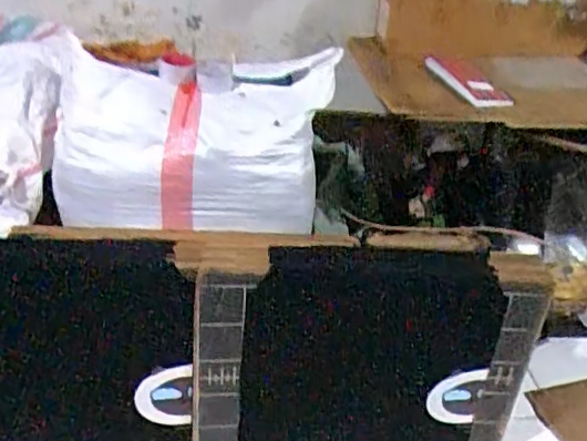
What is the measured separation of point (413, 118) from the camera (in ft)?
5.400

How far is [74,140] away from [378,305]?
781 mm

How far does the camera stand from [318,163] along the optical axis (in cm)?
220.2

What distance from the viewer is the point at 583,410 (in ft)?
6.205

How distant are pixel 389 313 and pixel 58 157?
2.749 feet

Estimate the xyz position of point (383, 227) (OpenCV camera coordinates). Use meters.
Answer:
(0.278, 0.022, 1.927)

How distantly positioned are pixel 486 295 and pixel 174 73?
868 mm

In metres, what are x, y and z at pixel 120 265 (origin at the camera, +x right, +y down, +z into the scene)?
(-0.384, 0.099, 1.387)

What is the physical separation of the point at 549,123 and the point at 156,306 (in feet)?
3.362

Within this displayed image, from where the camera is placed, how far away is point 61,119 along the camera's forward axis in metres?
1.442

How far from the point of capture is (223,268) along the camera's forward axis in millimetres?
1409

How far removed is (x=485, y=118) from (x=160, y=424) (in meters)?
1.105

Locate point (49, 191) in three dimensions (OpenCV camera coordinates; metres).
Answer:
(-0.568, -0.068, 1.456)

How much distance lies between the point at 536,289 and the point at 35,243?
111.7 centimetres

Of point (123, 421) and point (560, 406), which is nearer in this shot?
point (123, 421)

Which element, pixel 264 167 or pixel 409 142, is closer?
pixel 264 167

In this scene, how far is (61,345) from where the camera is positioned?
1.450 metres

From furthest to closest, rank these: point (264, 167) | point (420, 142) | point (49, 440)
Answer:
point (420, 142), point (49, 440), point (264, 167)

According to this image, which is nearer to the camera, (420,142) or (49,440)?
(49,440)

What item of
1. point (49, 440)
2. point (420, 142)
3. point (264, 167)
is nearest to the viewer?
point (264, 167)

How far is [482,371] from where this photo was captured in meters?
1.564

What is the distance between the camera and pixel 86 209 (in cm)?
140.2

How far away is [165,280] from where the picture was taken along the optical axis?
1.396 meters
